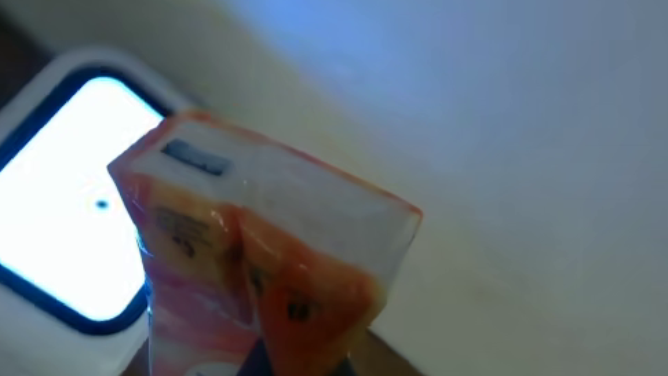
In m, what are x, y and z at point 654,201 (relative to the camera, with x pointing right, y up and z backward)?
(0.127, -0.006, -0.189)

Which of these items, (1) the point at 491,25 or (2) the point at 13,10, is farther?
(2) the point at 13,10

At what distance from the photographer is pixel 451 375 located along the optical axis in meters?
0.335

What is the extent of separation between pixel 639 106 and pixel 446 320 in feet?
0.571

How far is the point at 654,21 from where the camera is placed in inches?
5.79

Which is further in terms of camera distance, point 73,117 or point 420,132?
point 420,132

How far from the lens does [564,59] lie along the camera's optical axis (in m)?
0.163

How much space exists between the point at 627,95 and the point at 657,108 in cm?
1.1

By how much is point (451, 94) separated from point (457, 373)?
0.230m

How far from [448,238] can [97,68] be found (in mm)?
186

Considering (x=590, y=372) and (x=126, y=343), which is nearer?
(x=126, y=343)

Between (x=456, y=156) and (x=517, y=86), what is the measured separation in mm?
42

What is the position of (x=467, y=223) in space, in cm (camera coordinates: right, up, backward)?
(6.7, -1.8, -23.2)

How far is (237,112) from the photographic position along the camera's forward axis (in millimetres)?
233

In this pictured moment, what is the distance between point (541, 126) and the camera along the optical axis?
18.3 centimetres

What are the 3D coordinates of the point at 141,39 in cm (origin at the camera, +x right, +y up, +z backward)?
(-9.8, 7.6, -22.1)

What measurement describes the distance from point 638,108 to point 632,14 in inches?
1.38

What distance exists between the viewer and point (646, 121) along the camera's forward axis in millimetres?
168

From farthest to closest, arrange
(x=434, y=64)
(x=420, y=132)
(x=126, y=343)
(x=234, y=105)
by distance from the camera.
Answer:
(x=234, y=105) → (x=420, y=132) → (x=434, y=64) → (x=126, y=343)

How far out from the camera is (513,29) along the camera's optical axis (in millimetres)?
162

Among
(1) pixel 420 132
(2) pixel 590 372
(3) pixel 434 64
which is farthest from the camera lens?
(2) pixel 590 372

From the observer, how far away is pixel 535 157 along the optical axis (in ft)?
0.634

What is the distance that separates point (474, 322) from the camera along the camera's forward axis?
0.285 meters
